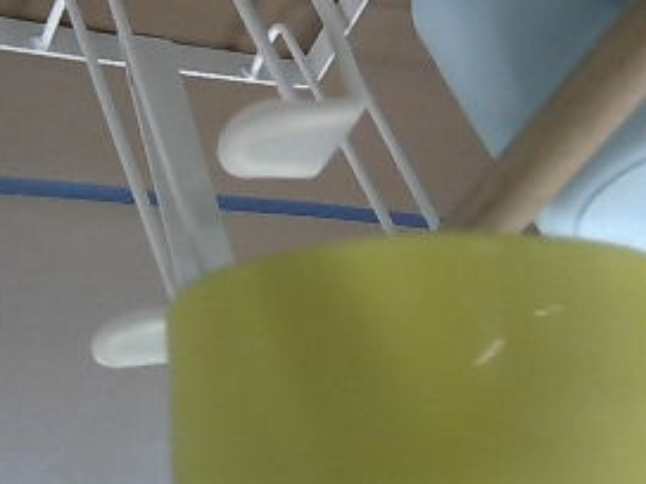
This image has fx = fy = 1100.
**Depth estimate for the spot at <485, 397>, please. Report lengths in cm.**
10.8 cm.

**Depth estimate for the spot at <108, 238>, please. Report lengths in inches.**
18.9 in.

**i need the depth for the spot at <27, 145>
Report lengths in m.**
0.417 m.

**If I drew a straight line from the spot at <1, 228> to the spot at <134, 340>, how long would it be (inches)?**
9.2 in.

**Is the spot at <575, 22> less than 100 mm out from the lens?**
No.

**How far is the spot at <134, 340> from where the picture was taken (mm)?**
241 mm.

